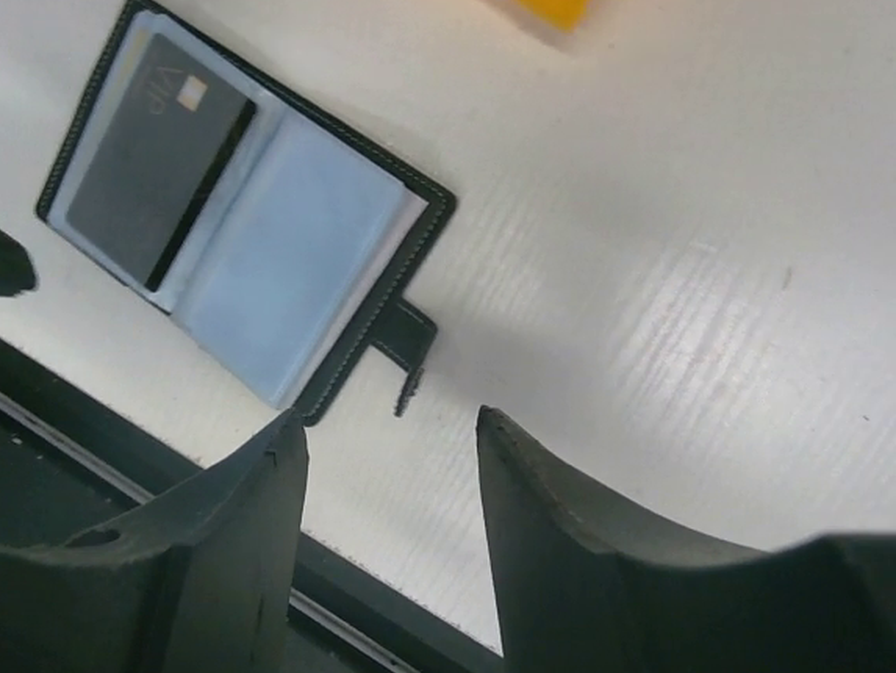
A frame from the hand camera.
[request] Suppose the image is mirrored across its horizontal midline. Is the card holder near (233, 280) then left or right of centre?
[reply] left
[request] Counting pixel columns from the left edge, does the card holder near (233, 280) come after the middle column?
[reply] no
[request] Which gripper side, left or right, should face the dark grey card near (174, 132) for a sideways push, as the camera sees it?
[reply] left
